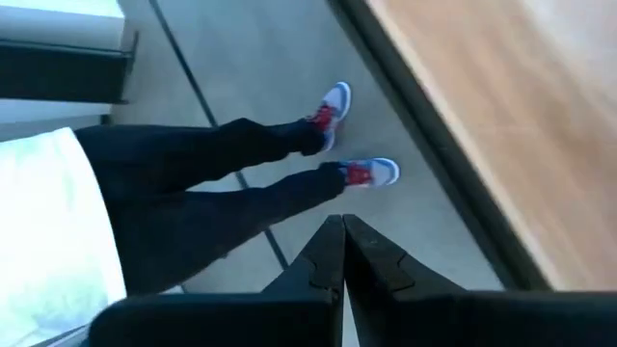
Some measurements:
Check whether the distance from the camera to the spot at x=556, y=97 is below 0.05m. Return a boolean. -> False
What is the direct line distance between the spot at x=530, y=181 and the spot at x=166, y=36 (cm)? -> I get 219.5cm.
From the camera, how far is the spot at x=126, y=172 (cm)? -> The depth is 57.9cm.
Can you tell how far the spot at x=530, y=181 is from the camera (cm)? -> Close to 14.0cm.
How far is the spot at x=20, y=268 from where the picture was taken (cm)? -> That's 43.7cm.
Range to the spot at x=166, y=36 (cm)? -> I'd say 189.4cm.
